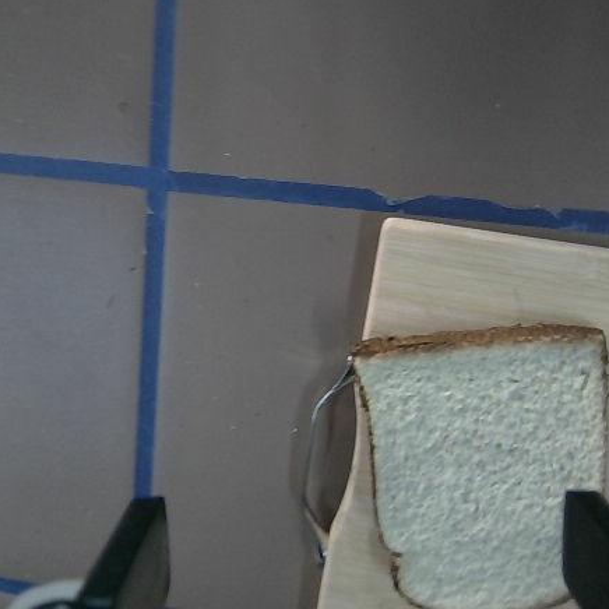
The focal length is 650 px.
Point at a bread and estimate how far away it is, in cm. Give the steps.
Position in the image: (488, 416)
Endpoints: (374, 478), (604, 461)
Apparent span = sqrt((604 - 374)^2 + (478 - 461)^2) = 231 px
Real span ≈ 10.0 cm
Distance = focal length * real span / apparent span = 650 * 10.0 / 231 = 28.1 cm
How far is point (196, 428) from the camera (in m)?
0.335
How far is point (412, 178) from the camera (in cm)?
29.5
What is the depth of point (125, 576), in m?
0.114
